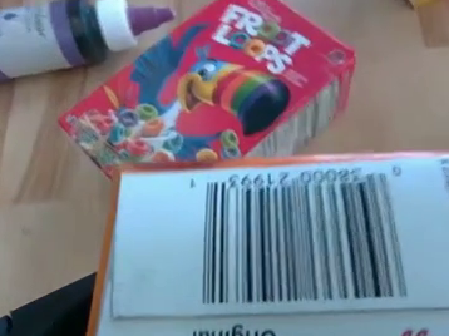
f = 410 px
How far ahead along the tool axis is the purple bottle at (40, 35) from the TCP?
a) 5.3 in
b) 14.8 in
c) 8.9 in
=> a) 5.3 in
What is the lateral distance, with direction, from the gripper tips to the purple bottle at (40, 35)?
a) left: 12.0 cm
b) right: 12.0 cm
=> a) left: 12.0 cm
